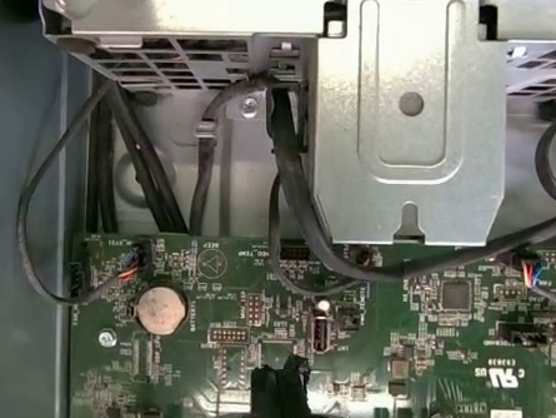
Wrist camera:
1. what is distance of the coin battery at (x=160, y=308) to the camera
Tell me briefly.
Maybe 20.5 cm.
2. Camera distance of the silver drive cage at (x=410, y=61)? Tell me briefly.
12.7 cm.
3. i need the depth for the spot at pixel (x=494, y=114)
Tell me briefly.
It's about 12.8 cm away.
